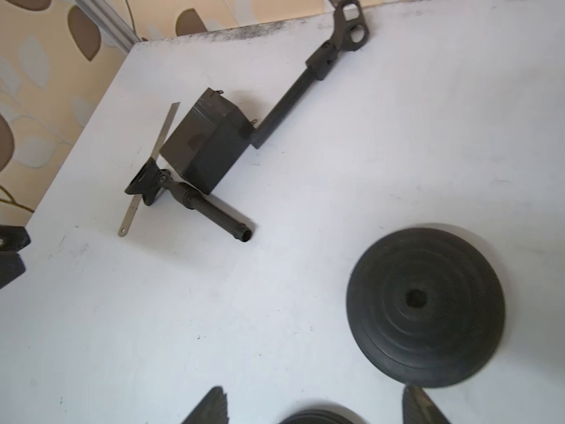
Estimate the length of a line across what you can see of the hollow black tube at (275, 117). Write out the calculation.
Real span ≈ 11.0 cm
Opposite edges: (252, 145), (313, 71)
Span in the image = √((313 − 252)² + (145 − 71)²) = 96 px
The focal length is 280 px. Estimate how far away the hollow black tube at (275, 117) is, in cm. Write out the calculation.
Depth = focal length × real span ÷ span in the image = 280 × 11.0 ÷ 96 = 32.1 cm
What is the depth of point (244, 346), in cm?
26.3
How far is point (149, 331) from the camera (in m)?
0.32
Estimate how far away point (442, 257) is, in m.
0.21
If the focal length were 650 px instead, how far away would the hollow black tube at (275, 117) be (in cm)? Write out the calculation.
Depth = focal length × real span ÷ span in the image = 650 × 11.0 ÷ 96 = 74.5 cm
